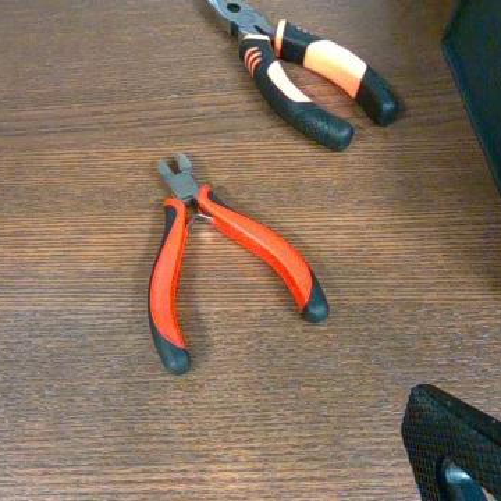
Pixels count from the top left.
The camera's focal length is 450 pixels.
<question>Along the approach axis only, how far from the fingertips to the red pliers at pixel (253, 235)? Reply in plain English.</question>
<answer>Depth-wise, along the approach, the red pliers at pixel (253, 235) lies in front of the fingers by 11.4 cm.</answer>
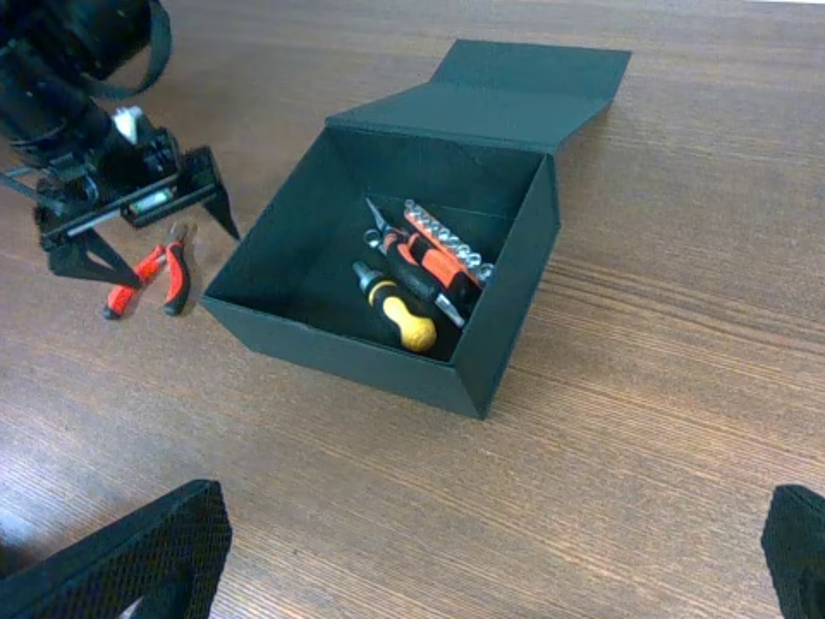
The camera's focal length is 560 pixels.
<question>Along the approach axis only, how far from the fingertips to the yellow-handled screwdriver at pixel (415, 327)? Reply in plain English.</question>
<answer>Depth-wise, along the approach, the yellow-handled screwdriver at pixel (415, 327) lies in front of the fingers by 28.4 cm.</answer>
